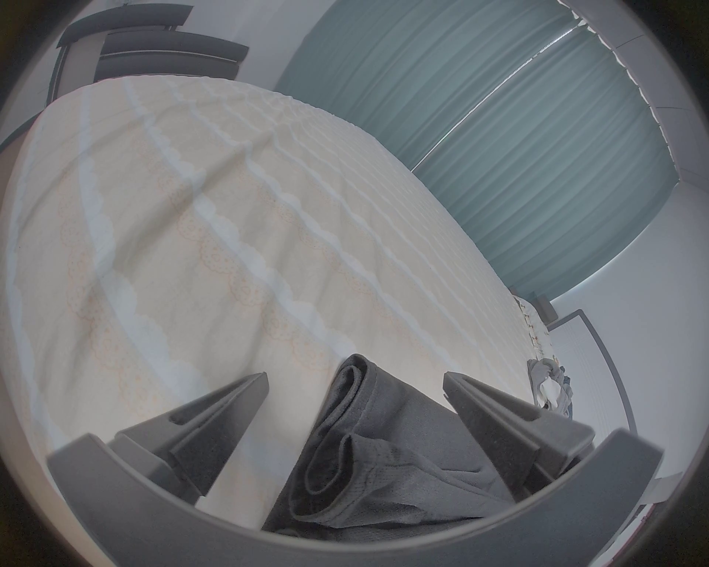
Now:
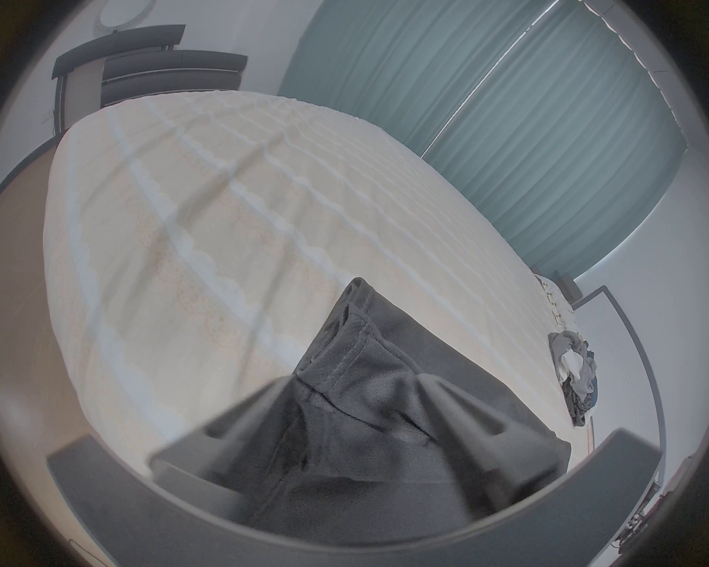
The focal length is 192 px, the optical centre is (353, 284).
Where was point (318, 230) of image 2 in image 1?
[307, 275]
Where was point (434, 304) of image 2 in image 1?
[433, 359]
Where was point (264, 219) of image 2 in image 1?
[236, 259]
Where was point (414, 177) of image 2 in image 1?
[408, 195]
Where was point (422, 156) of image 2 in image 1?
[413, 170]
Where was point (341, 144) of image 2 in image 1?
[336, 152]
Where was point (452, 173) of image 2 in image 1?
[441, 190]
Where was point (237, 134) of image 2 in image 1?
[217, 130]
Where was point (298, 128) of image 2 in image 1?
[291, 129]
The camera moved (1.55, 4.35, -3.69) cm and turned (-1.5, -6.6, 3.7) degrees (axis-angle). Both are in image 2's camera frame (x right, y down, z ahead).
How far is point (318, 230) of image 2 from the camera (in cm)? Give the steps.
Same point in image 1: (307, 275)
Lens distortion: small
Corrected for the turn = (307, 275) rotated by (1.5, 6.6, -3.7) degrees = (329, 272)
Parallax in y = 272 - 230 = 42 px
Pixels from centre = 272 - 284 = -12 px
Depth = (focal length · move down - pixels from centre · move ahead) / parallax = (192 · 4.35 - (-12) · (-3.69)) / 42 = (835.2 - 44.28) / 42 = 790.92 / 42 = 18.8 cm
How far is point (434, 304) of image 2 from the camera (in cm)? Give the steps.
Same point in image 1: (433, 359)
Lens distortion: too large to triangulate
Depth by eye ≈ 20.8 cm
